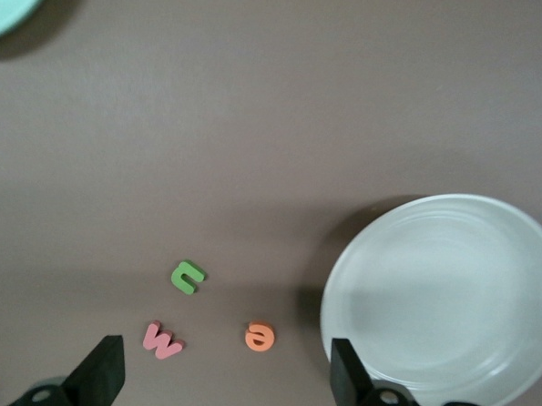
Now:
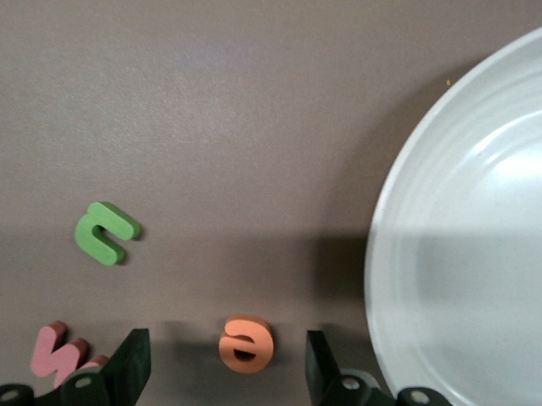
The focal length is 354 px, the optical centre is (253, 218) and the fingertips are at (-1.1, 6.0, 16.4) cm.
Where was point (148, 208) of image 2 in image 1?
[211, 265]
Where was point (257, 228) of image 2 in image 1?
[267, 280]
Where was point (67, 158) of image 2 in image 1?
[168, 238]
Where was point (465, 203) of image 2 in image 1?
[375, 274]
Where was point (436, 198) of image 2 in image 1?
[360, 272]
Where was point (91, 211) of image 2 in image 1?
[181, 266]
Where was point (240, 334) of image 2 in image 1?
[257, 331]
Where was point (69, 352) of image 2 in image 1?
[164, 337]
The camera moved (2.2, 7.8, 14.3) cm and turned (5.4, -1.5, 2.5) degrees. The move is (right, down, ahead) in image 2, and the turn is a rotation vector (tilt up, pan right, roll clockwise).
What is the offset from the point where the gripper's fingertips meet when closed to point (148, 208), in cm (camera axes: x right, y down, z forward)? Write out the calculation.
Match in image 1: (211, 265)
Lens distortion: small
With the camera's turn undone = (211, 265) rotated by (-5.4, 1.5, -2.5) degrees = (223, 301)
Shift in y = 301 - 208 = 93 px
Pixels from centre = 301 - 218 = 83 px
Depth = (focal length * move down - pixels from centre * move ahead) / shift = (354 * 7.8 - 83 * 14.3) / 93 = (2761.2 - 1186.9) / 93 = 1574.3 / 93 = 16.9 cm
Right of the camera = (x - centre x) * depth / focal length = (148 - 253) * 16.9 / 354 = -5.0 cm
Down from the camera = (y - centre y) * depth / focal length = (208 - 218) * 16.9 / 354 = -0.5 cm
From the fingertips = (right, down, depth) - fingertips = (-5.0, -0.5, 16.9) - (-1.1, 6.0, 16.4) = (-3.9, -6.5, 0.5) cm
Is that point where the fingertips would close? no
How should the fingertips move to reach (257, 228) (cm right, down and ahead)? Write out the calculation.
Match in image 1: (267, 280)
Lens distortion: small
With the camera's turn undone = (267, 280) rotated by (-5.4, 1.5, -2.5) degrees = (280, 314)
Shift in y = 314 - 228 = 86 px
Pixels from centre = 314 - 218 = 96 px
Depth = (focal length * move down - pixels from centre * move ahead) / shift = (354 * 7.8 - 96 * 14.3) / 86 = (2761.2 - 1372.8) / 86 = 1388.4 / 86 = 16.1 cm
Right of the camera = (x - centre x) * depth / focal length = (257 - 253) * 16.1 / 354 = 0.2 cm
Down from the camera = (y - centre y) * depth / focal length = (228 - 218) * 16.1 / 354 = 0.5 cm
From the fingertips = (right, down, depth) - fingertips = (0.2, 0.5, 16.1) - (-1.1, 6.0, 16.4) = (1.3, -5.5, -0.3) cm
Is that point where the fingertips would close? no
